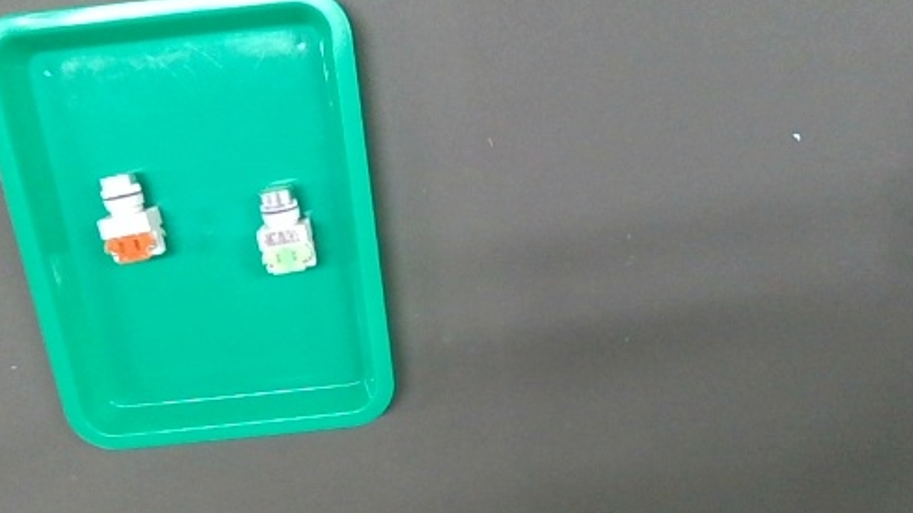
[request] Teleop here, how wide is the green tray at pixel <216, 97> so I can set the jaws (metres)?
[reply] 0.26m
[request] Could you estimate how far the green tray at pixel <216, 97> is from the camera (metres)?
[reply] 0.53m
